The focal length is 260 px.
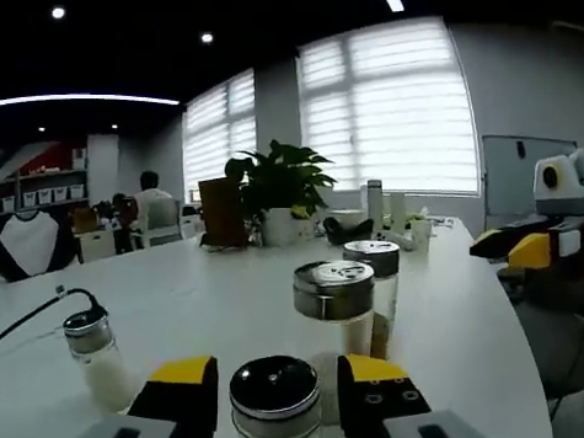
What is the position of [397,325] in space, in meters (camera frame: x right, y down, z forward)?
(0.140, 0.135, 0.296)

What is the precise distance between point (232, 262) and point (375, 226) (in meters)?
0.620

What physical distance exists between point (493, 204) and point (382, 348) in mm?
1856

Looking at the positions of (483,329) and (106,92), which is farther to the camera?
(106,92)

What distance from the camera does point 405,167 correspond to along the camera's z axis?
6.948 feet

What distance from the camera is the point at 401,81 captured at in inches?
78.86

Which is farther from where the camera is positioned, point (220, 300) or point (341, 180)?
point (341, 180)

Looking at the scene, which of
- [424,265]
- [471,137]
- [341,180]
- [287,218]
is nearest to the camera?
[424,265]

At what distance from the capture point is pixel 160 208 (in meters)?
2.352

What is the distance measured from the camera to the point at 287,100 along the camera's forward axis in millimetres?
2707

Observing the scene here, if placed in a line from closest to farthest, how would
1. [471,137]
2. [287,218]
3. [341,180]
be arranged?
[287,218] < [471,137] < [341,180]

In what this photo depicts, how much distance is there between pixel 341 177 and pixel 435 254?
1930mm

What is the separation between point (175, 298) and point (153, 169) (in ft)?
16.878

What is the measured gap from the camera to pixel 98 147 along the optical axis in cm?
380.6

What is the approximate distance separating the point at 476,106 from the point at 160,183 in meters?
4.990

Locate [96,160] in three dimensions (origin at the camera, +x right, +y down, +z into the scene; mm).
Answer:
(-3641, -1209, 3769)

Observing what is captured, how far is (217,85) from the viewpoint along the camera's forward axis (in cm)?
337.9

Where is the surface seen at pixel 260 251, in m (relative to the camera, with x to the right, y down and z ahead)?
(-0.098, 0.100, 0.789)

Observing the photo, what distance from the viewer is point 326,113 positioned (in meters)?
2.505

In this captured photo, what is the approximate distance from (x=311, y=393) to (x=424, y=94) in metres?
2.470

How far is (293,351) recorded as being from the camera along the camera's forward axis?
259 millimetres

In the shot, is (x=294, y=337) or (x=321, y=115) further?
(x=321, y=115)

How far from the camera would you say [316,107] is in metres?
2.564
